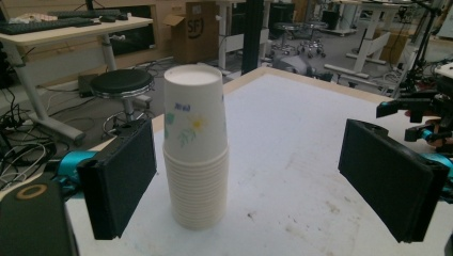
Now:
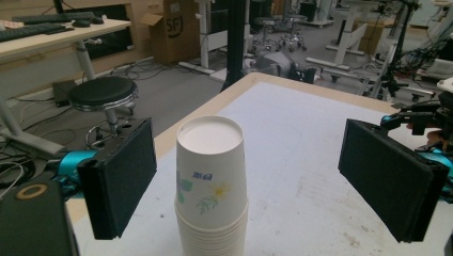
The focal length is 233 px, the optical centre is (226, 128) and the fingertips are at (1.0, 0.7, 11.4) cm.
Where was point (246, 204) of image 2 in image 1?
[225, 148]
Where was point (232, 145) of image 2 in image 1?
[209, 80]
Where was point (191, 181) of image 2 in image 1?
[173, 113]
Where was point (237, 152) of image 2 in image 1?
[214, 89]
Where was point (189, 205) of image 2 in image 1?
[172, 138]
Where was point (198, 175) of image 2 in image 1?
[178, 106]
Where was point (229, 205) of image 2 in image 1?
[206, 141]
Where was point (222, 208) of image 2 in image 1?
[200, 142]
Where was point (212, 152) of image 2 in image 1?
[190, 83]
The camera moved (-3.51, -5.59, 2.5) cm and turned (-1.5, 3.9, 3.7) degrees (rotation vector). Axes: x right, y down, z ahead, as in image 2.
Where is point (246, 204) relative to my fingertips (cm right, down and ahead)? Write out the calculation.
Match in image 1: (225, 148)
Lens distortion: small
Without the rotation = (225, 148) rotated by (1.5, -3.9, -3.7) degrees = (210, 142)
Shift in y = 142 − 204 = -62 px
Pixels from centre = 142 − 128 = 14 px
Depth = (focal length × move down − pixels from centre × move ahead) / shift = (233 × (-5.59) − 14 × 2.5) / (-62) = (-1302.47 − 35) / (-62) = -1337.47 / (-62) = 21.6 cm
Right of the camera = (x − centre x) × depth / focal length = (246 − 226) × 21.6 / 233 = 1.9 cm
Down from the camera = (y − centre y) × depth / focal length = (204 − 128) × 21.6 / 233 = 7.0 cm
From the fingertips = (right, down, depth) − fingertips = (1.9, 7.0, 21.6) − (1.0, 0.7, 11.4) = (0.9, 6.3, 10.2) cm
Between the fingers? no
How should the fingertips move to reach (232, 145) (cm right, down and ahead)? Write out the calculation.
Match in image 1: (209, 80)
Lens distortion: small
Without the rotation = (209, 80) rotated by (1.5, -3.9, -3.7) degrees = (190, 75)
Shift in y = 75 − 145 = -70 px
Pixels from centre = 75 − 128 = -53 px
Depth = (focal length × move down − pixels from centre × move ahead) / shift = (233 × (-5.59) − (-53) × 2.5) / (-70) = (-1302.47 − (-132.5)) / (-70) = -1169.97 / (-70) = 16.7 cm
Right of the camera = (x − centre x) × depth / focal length = (232 − 226) × 16.7 / 233 = 0.4 cm
Down from the camera = (y − centre y) × depth / focal length = (145 − 128) × 16.7 / 233 = 1.2 cm
From the fingertips = (right, down, depth) − fingertips = (0.4, 1.2, 16.7) − (1.0, 0.7, 11.4) = (-0.6, 0.5, 5.3) cm
Between the fingers? no
